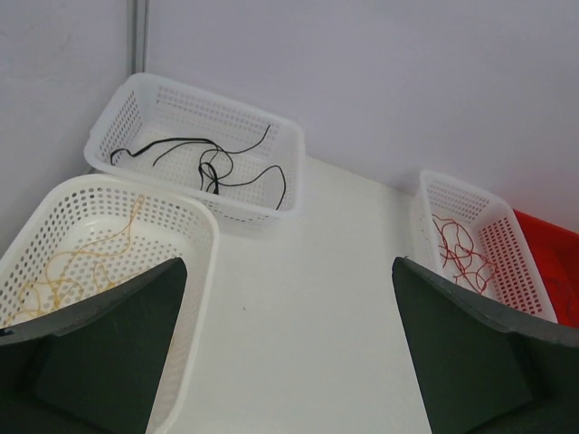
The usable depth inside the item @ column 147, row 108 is 9.8 centimeters.
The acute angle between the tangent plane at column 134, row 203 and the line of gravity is 9 deg.
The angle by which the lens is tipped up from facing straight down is 43 deg.
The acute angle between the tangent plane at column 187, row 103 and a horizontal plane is 72 deg.
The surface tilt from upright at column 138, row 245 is 89 deg.
